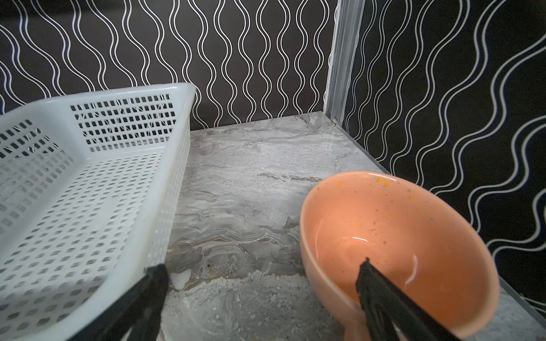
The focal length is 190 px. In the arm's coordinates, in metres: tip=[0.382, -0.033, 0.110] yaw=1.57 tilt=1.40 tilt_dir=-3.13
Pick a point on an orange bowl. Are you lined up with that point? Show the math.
Orange bowl: at (384, 212)
Going straight down, the gripper lands at: (268, 337)
Gap right in the image: about 0.115 m
Gap up in the image: about 0.074 m
Image right, in the arm's axes = (cos(yaw), sin(yaw)) = (cos(1.57), sin(1.57)) = (0.001, 1.000)
Image up, in the arm's axes = (-sin(yaw), cos(yaw)) = (-1.000, 0.001)
Move = gap right * image right + gap up * image up = 0.115 * (0.001, 1.000) + 0.074 * (-1.000, 0.001) = (-0.074, 0.115) m
New position = tip + move = (0.382, -0.033) + (-0.074, 0.115) = (0.308, 0.082) m
Length of the move = sqrt((-0.074)^2 + 0.115^2) = 0.137 m
Lined up (within 0.02 m)? 0.137 >= 0.02, so no
